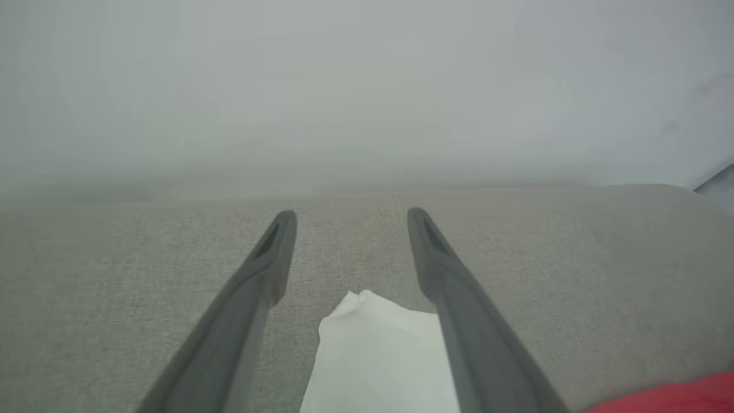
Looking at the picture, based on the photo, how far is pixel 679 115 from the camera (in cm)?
50.9

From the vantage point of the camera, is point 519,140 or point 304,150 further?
point 519,140

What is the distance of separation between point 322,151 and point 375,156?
86 millimetres

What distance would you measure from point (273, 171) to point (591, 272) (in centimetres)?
43.1

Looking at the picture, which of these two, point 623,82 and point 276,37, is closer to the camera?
point 276,37

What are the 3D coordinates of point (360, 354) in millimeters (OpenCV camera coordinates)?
(-4, 113, 202)

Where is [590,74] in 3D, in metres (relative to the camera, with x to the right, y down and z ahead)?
(0.333, -0.183, 0.408)

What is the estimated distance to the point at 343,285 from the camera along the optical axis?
23.9 centimetres

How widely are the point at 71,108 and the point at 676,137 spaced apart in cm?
103.1

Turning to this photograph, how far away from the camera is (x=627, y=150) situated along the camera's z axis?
0.56m

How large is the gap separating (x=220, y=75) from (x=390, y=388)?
35.8 centimetres

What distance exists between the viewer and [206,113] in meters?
0.36

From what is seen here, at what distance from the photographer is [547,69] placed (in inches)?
15.43

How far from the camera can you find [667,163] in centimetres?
61.8

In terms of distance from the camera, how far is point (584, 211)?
0.37 metres

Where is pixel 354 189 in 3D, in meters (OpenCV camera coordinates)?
(-0.021, -0.015, 0.506)

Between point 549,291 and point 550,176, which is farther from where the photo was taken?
point 550,176

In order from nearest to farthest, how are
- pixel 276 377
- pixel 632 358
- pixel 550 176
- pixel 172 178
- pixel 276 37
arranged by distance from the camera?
1. pixel 276 377
2. pixel 632 358
3. pixel 276 37
4. pixel 172 178
5. pixel 550 176

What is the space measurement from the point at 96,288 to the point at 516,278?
0.36 metres

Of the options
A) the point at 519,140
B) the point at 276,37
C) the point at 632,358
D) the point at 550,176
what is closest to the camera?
the point at 632,358

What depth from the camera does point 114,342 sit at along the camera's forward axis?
18.5 cm

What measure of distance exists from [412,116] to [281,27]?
20.6 cm

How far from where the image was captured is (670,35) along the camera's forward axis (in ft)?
1.24
